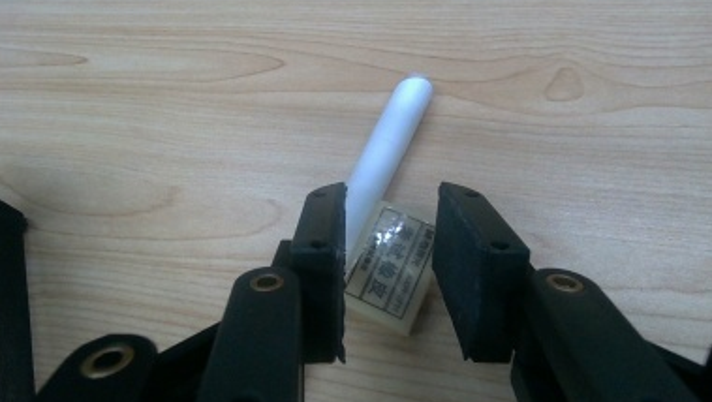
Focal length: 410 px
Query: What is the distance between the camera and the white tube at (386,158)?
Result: 132 mm.
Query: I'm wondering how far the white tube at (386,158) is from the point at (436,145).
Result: 20 mm.
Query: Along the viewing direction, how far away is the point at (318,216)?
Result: 84 mm.
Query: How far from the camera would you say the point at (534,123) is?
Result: 136 mm.
